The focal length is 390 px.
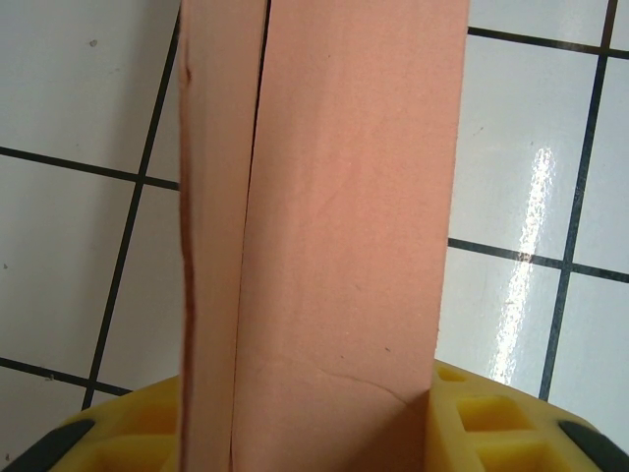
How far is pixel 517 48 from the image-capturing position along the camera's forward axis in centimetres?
17.9

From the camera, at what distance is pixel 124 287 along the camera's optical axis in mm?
184

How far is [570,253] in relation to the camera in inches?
6.72

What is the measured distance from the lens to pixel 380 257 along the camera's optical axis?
2.81 inches

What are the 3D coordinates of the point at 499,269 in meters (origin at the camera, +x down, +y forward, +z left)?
(0.014, 0.172, -0.083)

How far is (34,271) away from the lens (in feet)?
0.614

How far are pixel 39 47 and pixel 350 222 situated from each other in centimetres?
21.3

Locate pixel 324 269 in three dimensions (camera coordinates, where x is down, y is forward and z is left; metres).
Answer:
(0.006, 0.070, -0.002)

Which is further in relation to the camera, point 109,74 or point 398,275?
point 109,74

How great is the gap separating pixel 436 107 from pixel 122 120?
16.9 centimetres

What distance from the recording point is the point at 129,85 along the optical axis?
0.627 ft

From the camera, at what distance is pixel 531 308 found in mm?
170

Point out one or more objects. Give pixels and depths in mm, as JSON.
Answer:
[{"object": "box", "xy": [344, 246], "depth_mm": 71}]

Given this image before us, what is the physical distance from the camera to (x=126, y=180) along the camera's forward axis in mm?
187

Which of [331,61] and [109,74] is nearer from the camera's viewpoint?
[331,61]

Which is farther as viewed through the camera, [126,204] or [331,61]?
[126,204]

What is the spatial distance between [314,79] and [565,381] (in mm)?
172

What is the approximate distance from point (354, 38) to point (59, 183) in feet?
0.583
